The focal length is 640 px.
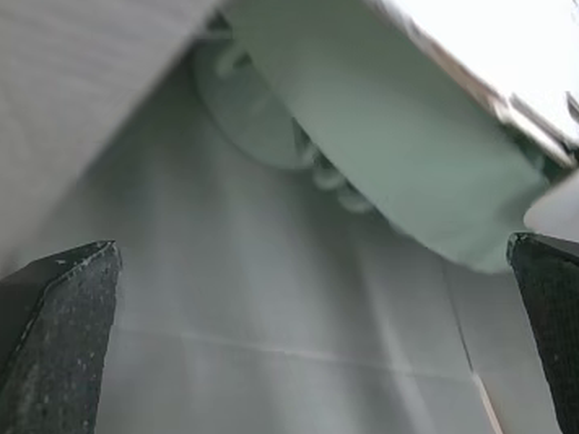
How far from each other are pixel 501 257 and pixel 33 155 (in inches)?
3.08

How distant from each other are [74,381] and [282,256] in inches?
3.50

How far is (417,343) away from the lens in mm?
189

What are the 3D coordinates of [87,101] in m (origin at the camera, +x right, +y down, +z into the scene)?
(-0.022, -0.012, 0.069)

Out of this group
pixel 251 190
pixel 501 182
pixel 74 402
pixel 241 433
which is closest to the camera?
pixel 74 402

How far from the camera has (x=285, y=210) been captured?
0.564ft

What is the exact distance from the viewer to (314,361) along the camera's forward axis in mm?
155

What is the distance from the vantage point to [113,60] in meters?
0.064

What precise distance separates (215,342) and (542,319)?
0.070 metres

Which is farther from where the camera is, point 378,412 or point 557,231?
point 378,412

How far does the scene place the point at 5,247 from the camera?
0.317ft

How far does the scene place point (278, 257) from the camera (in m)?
0.162

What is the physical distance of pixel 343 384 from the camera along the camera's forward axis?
0.159 m

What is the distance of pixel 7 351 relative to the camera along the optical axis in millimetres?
63

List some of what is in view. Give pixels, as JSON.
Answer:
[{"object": "mint-green fan", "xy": [366, 142]}]

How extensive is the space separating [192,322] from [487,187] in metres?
0.067

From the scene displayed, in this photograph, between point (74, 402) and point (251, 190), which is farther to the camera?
point (251, 190)

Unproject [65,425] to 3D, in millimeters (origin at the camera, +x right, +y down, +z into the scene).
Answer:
(-26, 25, 75)
